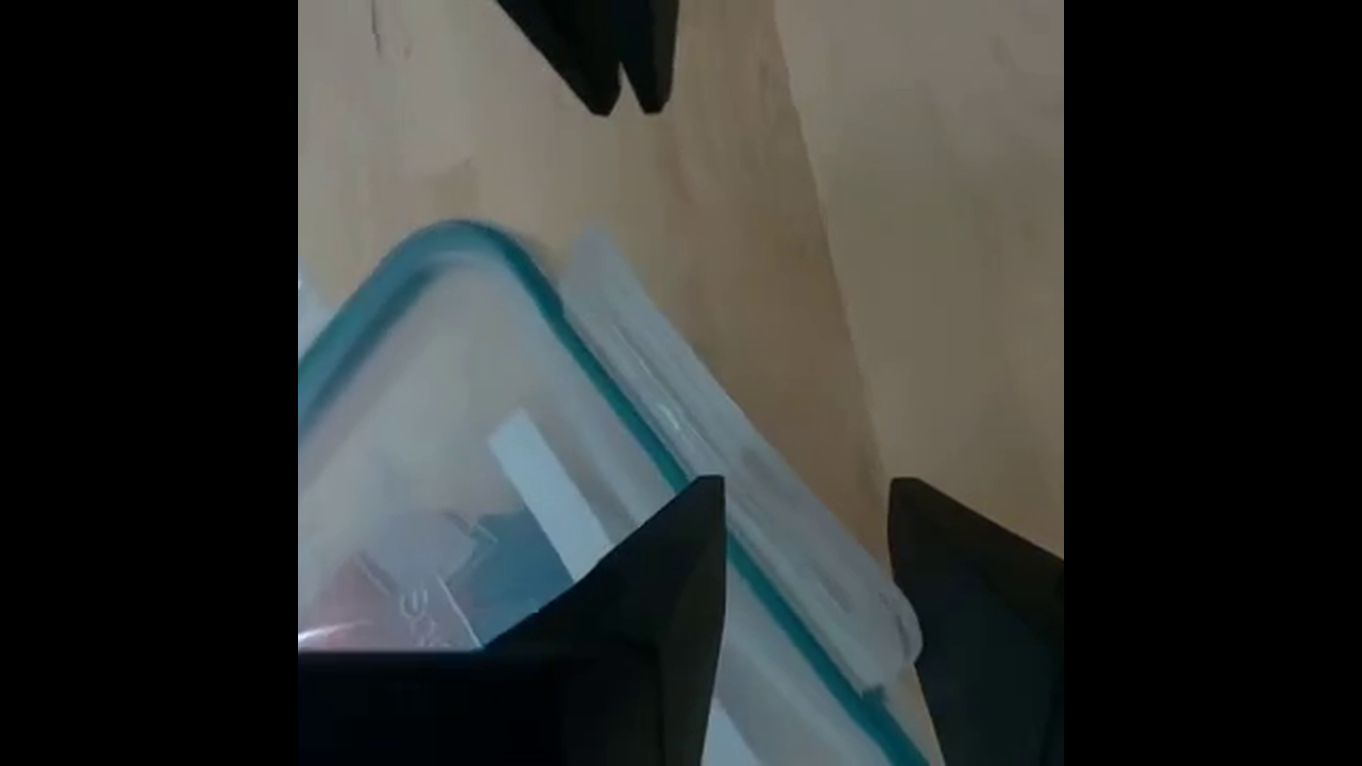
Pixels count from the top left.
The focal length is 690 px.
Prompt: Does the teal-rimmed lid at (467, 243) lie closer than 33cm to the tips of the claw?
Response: yes

